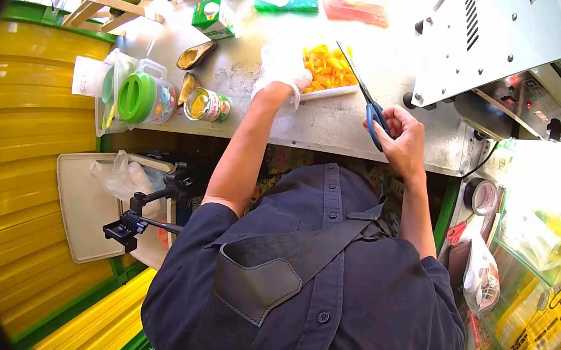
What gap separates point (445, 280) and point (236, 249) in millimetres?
343

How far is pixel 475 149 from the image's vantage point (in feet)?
1.261

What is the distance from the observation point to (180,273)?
218mm

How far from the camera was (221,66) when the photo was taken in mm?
514

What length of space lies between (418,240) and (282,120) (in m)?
0.393

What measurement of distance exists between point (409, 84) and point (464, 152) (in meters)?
0.224

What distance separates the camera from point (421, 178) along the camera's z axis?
1.021 feet

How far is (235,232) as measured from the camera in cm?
27.0

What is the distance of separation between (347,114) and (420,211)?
0.871ft

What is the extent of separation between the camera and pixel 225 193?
364mm

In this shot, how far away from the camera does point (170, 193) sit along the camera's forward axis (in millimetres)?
501

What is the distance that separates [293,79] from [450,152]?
1.361 ft

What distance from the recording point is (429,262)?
0.311 metres

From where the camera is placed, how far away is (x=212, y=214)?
336 millimetres

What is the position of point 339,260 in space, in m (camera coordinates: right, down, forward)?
(0.063, 0.094, 0.218)

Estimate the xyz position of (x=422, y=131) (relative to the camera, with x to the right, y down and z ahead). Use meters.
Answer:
(0.232, -0.071, 0.296)

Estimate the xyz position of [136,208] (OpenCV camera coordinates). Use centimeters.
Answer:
(-30.1, 7.1, 37.7)

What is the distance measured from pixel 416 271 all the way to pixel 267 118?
0.311 meters
